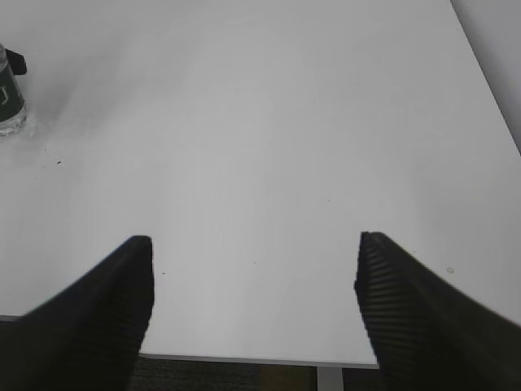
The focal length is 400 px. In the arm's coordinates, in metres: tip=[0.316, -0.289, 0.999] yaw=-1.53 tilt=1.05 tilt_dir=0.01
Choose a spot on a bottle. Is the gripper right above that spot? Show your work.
Bottle: at (13, 110)
Spot straight below the gripper: (236, 390)
Error right in the picture ≈ -0.229 m
Error up in the picture ≈ 0.248 m
Picture right, in the arm's axes = (cos(yaw), sin(yaw)) = (cos(-1.53), sin(-1.53)) = (0.041, -0.999)
Picture up, in the arm's axes = (-sin(yaw), cos(yaw)) = (0.999, 0.041)
Move = error right · picture right + error up · picture up = -0.229 · (0.041, -0.999) + 0.248 · (0.999, 0.041) = (0.238, 0.239) m
Target = tip + move = (0.316, -0.289) + (0.238, 0.239) = (0.554, -0.050) m
Distance to move = √(0.238² + 0.239²) = 0.337 m
Lined up (within 0.02 m)? 0.337 ≥ 0.02, so no
